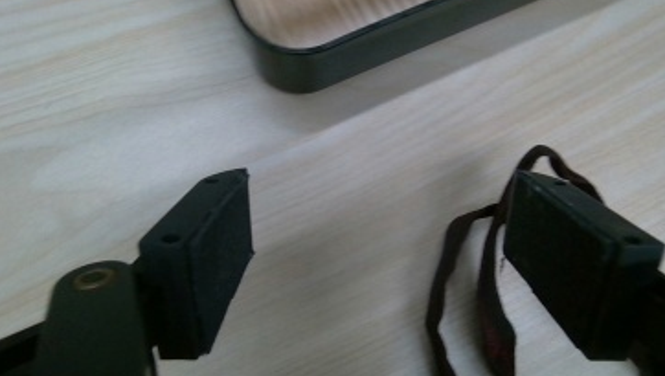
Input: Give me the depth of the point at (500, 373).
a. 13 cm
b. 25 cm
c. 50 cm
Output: a
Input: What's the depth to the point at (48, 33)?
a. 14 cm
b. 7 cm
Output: a
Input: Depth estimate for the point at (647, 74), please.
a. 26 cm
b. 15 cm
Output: b
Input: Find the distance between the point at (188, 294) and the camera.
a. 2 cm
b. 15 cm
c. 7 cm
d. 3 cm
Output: c
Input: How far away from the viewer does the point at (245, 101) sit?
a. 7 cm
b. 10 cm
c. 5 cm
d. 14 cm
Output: d
